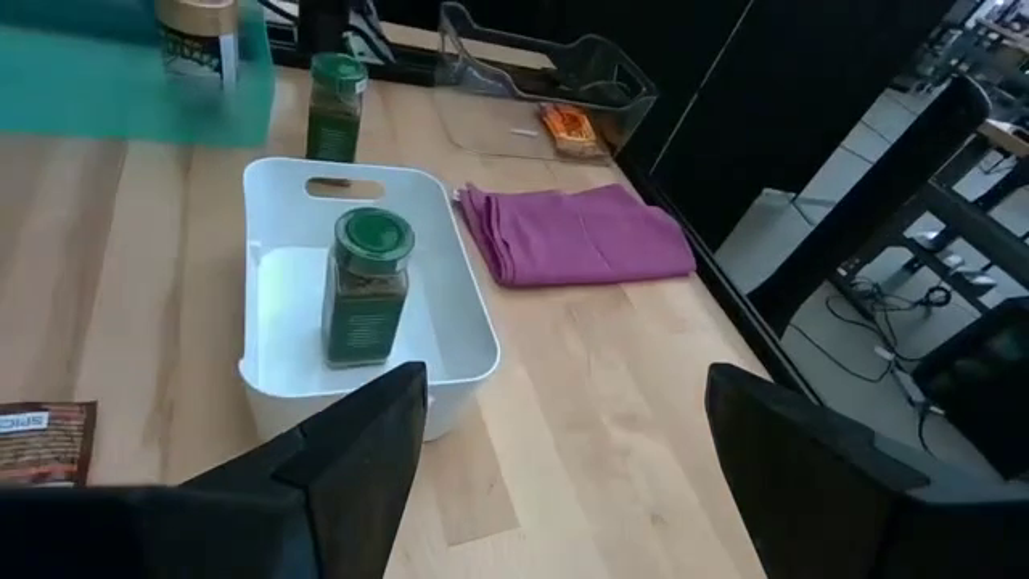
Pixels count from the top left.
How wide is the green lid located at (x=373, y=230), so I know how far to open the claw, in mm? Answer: 42 mm
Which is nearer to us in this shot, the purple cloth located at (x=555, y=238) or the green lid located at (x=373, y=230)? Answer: The green lid
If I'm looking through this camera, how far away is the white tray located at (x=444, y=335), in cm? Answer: 38.7 cm
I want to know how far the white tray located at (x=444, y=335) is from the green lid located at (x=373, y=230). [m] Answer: 0.118 m
